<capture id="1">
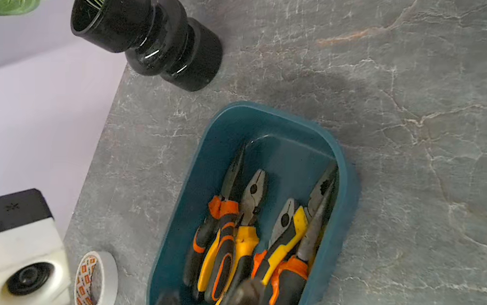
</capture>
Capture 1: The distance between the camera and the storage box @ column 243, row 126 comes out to 357 mm.
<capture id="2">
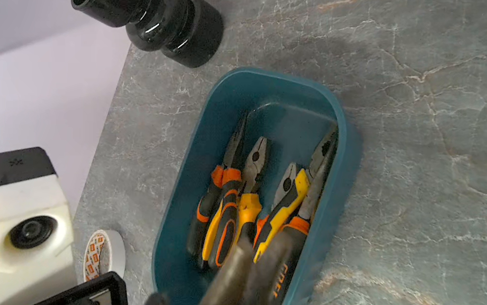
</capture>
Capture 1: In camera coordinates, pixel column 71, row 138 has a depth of 619 mm.
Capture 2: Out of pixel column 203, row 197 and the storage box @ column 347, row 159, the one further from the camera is pixel column 203, row 197.
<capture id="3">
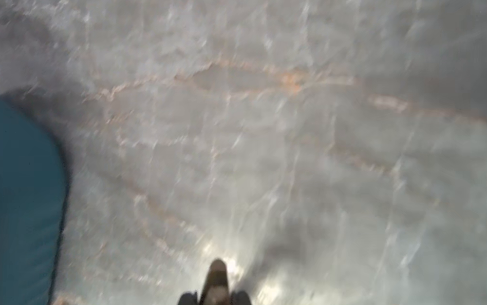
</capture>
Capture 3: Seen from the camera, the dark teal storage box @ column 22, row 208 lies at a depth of 203 mm.
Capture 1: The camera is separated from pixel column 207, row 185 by 364 mm.
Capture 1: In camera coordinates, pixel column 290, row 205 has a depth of 330 mm.
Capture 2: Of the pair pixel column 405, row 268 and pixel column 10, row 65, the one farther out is pixel column 10, row 65.
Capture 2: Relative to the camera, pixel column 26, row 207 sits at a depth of 127 mm.
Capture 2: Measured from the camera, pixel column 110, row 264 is 486 mm away.
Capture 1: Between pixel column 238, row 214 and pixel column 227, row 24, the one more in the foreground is pixel column 238, row 214.
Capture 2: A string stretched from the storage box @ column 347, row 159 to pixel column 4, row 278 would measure 229 mm.
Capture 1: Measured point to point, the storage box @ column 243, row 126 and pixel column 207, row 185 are 72 mm apart.
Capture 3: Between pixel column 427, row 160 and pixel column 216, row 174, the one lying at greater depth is pixel column 216, row 174.
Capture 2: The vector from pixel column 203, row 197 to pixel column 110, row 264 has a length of 227 mm.
